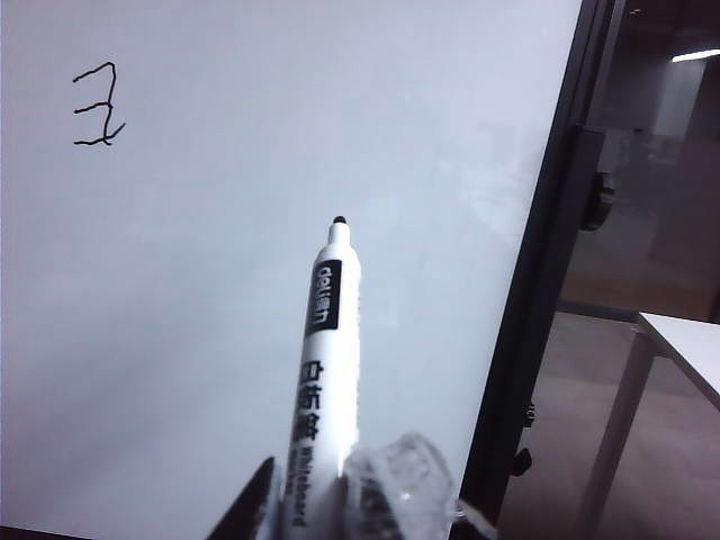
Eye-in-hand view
- Is the light counter @ column 686, row 338 at less than 60 cm from the camera? True or false?
= false
- What's the distance between point column 363, row 318 and the light counter @ column 686, row 338? Give it in cm. Leave out the unit.
= 93
- What's the z-distance of point column 531, row 135 from the camera? Give it in cm. Leave out the unit.
= 39
- Who's farther from the camera here, point column 380, row 403 or point column 590, row 177?
= point column 380, row 403
